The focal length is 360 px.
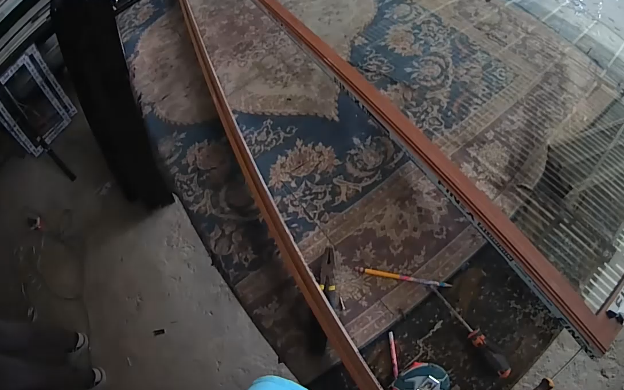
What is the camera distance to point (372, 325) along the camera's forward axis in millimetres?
595

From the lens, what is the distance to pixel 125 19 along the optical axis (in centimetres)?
118.4

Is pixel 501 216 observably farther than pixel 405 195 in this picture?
No

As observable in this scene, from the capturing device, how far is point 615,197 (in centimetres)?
56.1

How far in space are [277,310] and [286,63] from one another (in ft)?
2.060

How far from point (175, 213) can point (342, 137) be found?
110.4 centimetres

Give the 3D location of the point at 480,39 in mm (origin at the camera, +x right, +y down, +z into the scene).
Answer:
(458, -418, 818)

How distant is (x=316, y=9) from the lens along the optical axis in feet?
3.303

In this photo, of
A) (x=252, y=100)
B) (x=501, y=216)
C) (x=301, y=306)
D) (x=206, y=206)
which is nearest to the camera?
(x=501, y=216)

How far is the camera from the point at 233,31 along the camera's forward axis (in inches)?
39.80

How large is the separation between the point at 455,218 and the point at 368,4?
27.98 inches

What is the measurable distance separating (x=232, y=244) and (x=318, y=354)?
271 mm

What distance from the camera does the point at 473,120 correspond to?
2.377 feet

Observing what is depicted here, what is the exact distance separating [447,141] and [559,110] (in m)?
0.286

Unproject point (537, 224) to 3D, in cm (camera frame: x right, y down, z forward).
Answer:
(43.7, 7.3, 59.4)

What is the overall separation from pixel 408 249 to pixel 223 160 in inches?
17.67

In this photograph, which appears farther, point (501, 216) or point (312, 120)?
point (312, 120)

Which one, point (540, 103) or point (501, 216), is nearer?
point (501, 216)

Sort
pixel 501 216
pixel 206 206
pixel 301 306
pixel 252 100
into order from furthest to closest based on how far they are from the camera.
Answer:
pixel 252 100, pixel 206 206, pixel 301 306, pixel 501 216

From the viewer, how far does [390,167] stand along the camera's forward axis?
0.718m

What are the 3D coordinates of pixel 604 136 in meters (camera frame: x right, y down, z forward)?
(0.662, -0.110, 0.594)

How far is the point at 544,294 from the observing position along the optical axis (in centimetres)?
50.3

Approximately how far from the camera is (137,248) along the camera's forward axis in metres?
1.543
